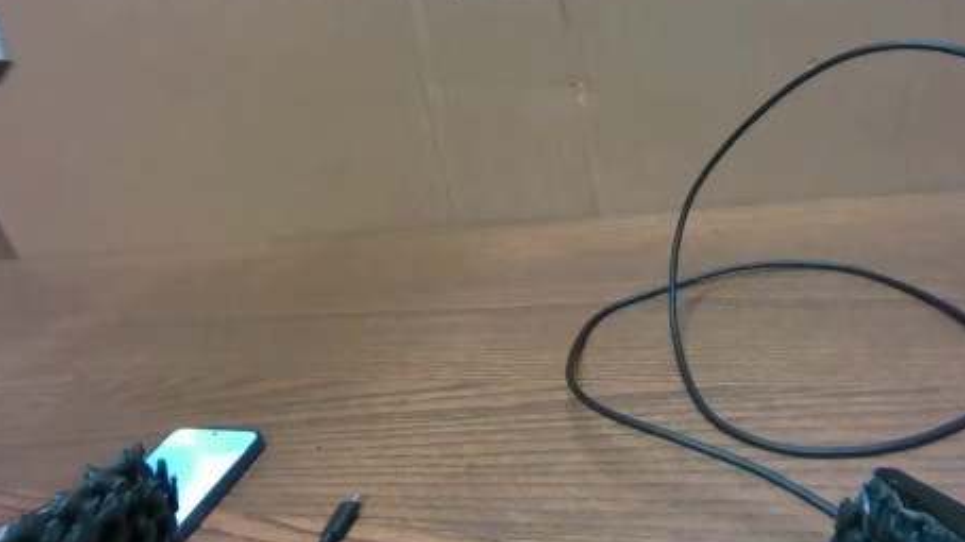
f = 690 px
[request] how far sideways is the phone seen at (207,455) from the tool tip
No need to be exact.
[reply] Left by 20 cm.
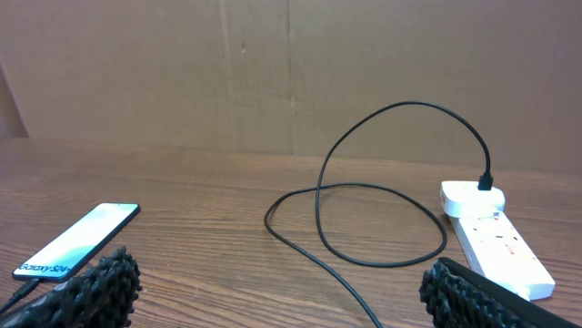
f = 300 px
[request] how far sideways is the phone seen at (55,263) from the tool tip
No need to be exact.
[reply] Left by 29 cm.
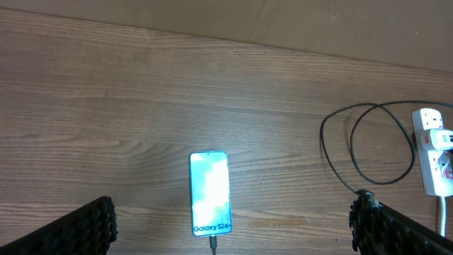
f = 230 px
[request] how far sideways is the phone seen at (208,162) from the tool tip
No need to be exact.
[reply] Left by 4 cm.
